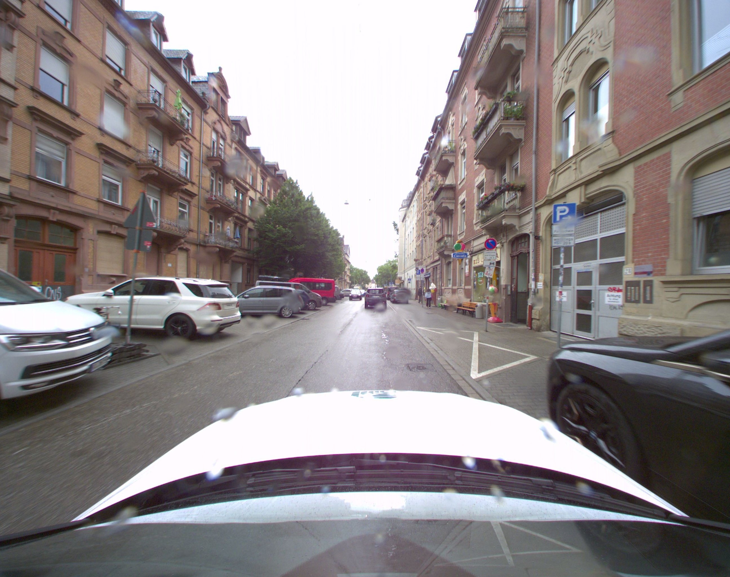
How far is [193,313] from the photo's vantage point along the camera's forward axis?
7617 millimetres

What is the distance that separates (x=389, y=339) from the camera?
826cm

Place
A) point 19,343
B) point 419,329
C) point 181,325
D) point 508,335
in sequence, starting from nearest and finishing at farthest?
1. point 19,343
2. point 181,325
3. point 508,335
4. point 419,329

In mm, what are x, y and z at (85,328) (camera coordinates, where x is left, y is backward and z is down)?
(4028, -3870, 584)

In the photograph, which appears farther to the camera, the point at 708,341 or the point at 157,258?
the point at 157,258

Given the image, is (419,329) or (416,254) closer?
(419,329)

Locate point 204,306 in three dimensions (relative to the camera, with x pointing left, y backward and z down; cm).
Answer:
(467, -768, 55)

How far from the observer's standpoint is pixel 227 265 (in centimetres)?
2609

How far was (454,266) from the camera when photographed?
1986 centimetres

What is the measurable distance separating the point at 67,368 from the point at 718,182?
10505 mm

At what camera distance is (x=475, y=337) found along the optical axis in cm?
826

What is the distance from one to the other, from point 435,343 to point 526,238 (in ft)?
21.2

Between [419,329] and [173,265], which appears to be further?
[173,265]

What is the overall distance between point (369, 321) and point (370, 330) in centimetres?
301

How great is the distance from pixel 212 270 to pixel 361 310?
46.9ft

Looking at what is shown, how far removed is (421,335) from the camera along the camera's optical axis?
895 centimetres

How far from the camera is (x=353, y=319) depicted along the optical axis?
13997 mm

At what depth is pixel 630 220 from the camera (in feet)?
20.3

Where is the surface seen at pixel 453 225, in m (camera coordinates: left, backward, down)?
(-6.25, -20.49, -4.56)

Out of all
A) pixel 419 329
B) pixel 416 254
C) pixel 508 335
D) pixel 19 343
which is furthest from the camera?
pixel 416 254

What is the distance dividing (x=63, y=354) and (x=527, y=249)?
1244 cm

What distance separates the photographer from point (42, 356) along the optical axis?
3.30 meters

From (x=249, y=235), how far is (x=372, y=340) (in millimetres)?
24898
